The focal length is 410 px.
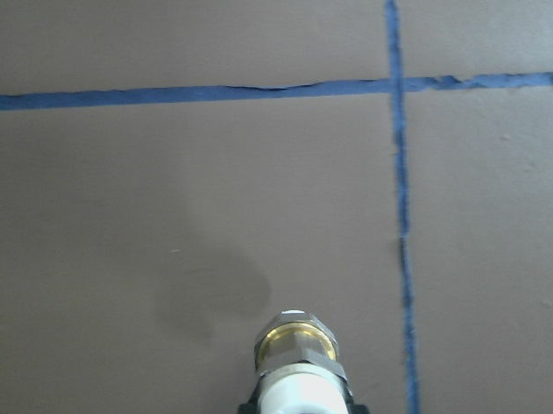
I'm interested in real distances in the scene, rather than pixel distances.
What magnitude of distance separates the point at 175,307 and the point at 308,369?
124 millimetres

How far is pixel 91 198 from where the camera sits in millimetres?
261

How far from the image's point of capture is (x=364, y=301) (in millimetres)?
284

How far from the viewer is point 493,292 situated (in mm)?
298

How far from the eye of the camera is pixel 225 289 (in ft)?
0.891

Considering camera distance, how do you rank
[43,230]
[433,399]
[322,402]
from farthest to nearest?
1. [433,399]
2. [43,230]
3. [322,402]

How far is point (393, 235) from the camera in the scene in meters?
0.288

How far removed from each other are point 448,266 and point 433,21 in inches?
6.88

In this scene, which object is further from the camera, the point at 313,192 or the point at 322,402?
the point at 313,192

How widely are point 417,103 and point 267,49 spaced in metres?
0.111

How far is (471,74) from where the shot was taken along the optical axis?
0.977 ft

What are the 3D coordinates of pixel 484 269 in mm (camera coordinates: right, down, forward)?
(149, 45, 297)

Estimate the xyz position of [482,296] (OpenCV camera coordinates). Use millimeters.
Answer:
(148, 64, 297)

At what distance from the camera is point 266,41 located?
0.278 metres

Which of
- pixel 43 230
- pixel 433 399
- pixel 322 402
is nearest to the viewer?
pixel 322 402

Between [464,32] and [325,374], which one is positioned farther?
[464,32]

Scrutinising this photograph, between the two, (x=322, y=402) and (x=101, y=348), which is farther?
(x=101, y=348)

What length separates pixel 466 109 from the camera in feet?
0.974

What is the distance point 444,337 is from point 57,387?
0.849 feet

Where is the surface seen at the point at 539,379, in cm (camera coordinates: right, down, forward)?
(19.3, 12.7, 30.2)

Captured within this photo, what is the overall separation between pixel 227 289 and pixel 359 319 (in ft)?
0.303

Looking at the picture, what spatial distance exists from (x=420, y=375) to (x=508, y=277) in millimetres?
96

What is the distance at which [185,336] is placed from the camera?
26.8 cm
